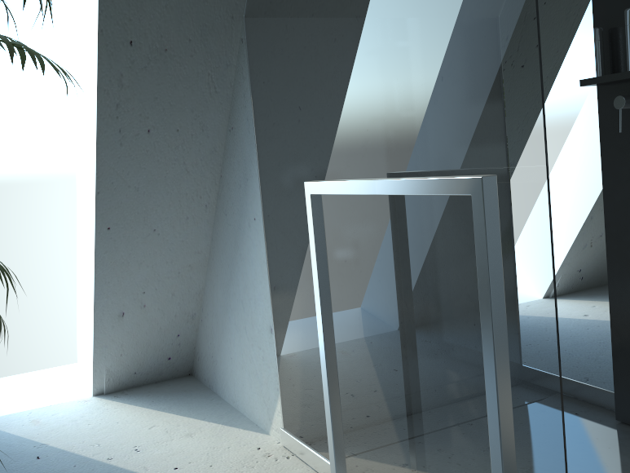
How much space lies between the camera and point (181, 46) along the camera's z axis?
218 centimetres

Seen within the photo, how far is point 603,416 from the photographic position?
2393 mm

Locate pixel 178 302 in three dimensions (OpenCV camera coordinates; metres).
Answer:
(-0.55, 0.27, 2.92)

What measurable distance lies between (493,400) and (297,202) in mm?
987

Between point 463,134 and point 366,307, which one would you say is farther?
point 366,307

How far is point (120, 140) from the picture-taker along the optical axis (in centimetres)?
231

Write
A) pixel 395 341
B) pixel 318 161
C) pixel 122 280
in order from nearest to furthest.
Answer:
1. pixel 395 341
2. pixel 318 161
3. pixel 122 280

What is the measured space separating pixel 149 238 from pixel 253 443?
82cm

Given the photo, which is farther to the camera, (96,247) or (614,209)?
(96,247)

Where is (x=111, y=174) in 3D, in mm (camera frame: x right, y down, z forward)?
(-675, -206, 2374)

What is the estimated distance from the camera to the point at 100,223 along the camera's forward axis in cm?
249

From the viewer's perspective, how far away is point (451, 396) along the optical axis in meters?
1.49

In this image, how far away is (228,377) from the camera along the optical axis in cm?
278

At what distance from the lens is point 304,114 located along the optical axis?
1.92 m

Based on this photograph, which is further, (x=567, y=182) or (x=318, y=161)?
(x=567, y=182)

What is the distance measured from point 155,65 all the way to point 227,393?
4.28 ft

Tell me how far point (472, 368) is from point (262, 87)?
1.11 metres

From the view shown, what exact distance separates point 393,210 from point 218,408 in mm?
1485

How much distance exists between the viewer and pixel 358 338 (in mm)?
1813

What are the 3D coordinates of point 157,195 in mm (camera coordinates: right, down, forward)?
(-551, -144, 2514)

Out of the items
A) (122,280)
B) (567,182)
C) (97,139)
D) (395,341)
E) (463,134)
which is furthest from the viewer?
(122,280)

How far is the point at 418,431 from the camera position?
1.62 m

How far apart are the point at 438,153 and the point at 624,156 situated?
1.02m
